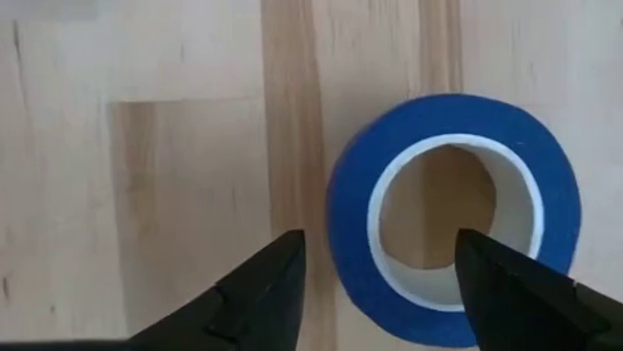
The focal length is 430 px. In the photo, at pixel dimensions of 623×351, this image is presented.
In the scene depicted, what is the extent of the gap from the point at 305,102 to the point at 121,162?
54mm

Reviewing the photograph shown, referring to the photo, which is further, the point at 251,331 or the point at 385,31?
the point at 385,31

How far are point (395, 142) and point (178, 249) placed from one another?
0.233ft

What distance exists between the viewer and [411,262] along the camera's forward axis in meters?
0.125

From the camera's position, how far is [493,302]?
82 millimetres

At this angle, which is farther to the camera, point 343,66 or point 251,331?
point 343,66

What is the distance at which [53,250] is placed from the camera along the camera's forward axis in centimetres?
12.8

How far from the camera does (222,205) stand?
12.5cm

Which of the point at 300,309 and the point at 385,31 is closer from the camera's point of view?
the point at 300,309

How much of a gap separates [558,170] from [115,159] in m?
0.116

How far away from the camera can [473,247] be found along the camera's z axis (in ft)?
0.299

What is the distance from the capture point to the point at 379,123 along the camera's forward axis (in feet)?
0.314

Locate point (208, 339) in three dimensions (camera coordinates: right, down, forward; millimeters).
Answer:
(-14, 22, 59)

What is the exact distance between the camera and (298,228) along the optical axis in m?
0.125

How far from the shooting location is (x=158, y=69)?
12.1cm

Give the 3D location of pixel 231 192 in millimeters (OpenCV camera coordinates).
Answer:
(-22, 5, 124)

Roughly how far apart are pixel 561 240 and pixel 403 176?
0.144 ft
